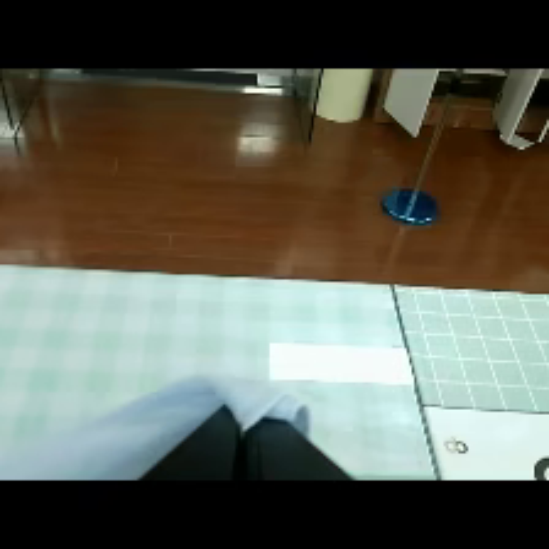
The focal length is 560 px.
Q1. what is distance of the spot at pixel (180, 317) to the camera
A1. 89 cm

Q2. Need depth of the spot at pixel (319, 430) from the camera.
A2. 77 cm

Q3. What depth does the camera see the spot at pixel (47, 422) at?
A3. 75 cm

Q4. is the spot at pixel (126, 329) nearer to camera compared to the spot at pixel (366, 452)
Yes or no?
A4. No

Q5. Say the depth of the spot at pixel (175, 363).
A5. 83 cm

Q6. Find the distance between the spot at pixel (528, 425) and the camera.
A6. 79 cm

